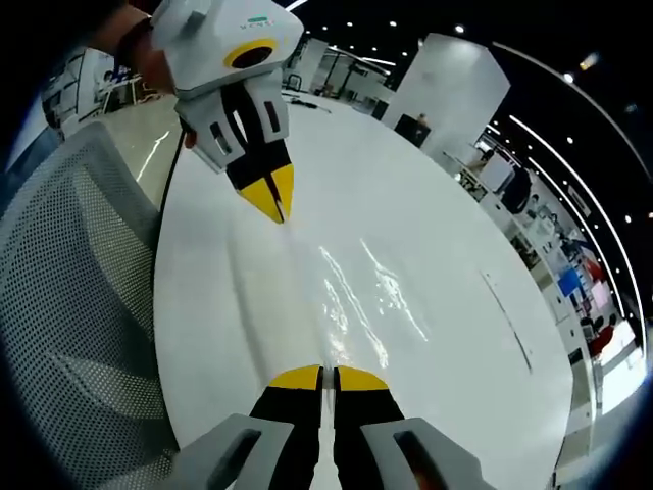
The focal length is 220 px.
The distance between the lens and the table @ <480, 276> is 40.4 cm.
The distance between the lens and the point at <455, 309> is 29.9 cm.
The distance between the lens and the point at <213, 118> is 10.7 cm.
The distance between the lens and the bag @ <357, 298> is 24.7 cm.
The distance between the lens and the point at <335, 262> is 27.0 cm.
The distance between the lens and the point at <211, 100> is 9.7 cm.
The depth of the point at <476, 326> is 29.4 cm.
